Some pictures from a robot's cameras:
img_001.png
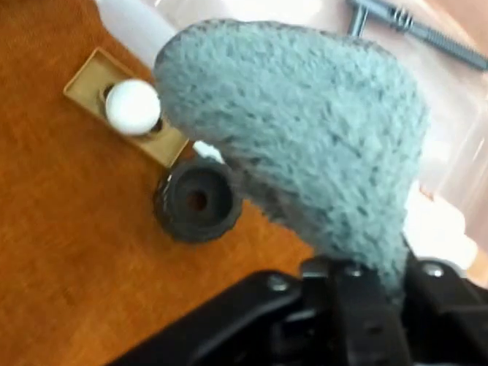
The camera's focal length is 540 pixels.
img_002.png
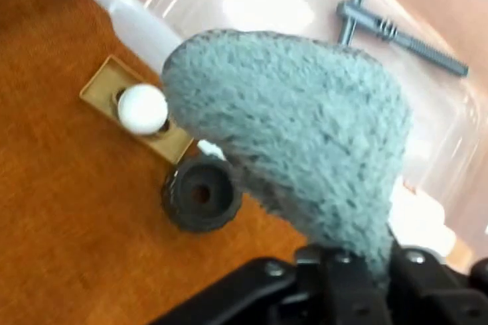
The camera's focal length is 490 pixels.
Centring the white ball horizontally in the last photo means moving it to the right.
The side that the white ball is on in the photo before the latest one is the left.
